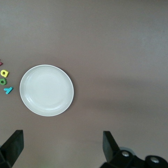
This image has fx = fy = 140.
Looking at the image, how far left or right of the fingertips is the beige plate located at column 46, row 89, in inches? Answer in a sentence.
The off-center distance of the beige plate located at column 46, row 89 from the gripper centerline is 3.5 in to the left.

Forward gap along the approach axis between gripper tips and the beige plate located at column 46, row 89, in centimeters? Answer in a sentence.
The fingertips would come level with the beige plate located at column 46, row 89 after a forward move of 35.5 cm.

